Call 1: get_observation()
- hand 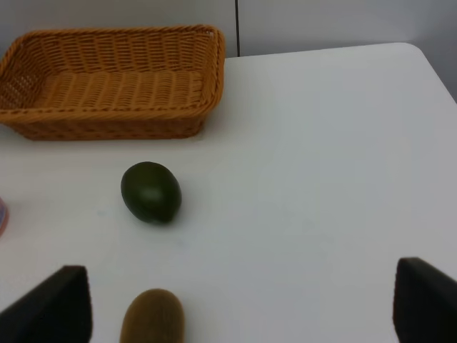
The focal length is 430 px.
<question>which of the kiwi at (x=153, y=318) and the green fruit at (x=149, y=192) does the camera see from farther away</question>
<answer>The green fruit</answer>
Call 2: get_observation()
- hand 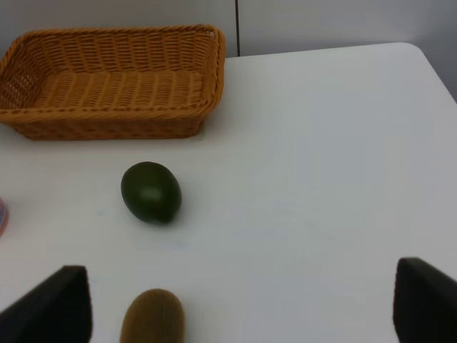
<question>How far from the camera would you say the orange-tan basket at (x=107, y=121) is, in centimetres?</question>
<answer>51.7 centimetres</answer>
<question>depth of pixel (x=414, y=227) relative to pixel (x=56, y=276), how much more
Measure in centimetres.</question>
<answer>34.0 centimetres</answer>
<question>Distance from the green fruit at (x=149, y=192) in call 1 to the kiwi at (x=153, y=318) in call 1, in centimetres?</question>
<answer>12.9 centimetres</answer>
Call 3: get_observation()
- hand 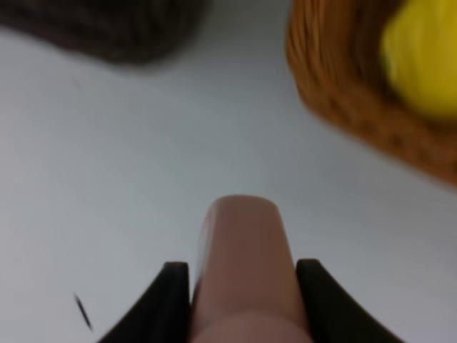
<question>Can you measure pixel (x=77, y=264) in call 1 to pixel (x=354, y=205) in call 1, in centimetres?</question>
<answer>29.7 centimetres</answer>
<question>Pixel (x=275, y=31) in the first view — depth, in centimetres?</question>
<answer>69.8 centimetres</answer>
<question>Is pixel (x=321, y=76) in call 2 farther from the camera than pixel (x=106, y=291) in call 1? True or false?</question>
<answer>True</answer>
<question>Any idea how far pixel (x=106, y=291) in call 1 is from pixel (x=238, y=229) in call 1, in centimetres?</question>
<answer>14.4 centimetres</answer>
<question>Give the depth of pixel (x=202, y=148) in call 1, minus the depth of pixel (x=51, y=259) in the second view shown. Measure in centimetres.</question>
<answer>10.3 centimetres</answer>
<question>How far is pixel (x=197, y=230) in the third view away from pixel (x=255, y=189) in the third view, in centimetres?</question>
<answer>4.8 centimetres</answer>
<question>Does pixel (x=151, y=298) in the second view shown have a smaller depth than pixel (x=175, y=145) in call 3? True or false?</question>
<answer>False</answer>
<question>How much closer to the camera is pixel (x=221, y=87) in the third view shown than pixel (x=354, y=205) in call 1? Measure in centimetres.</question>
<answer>17.7 centimetres</answer>
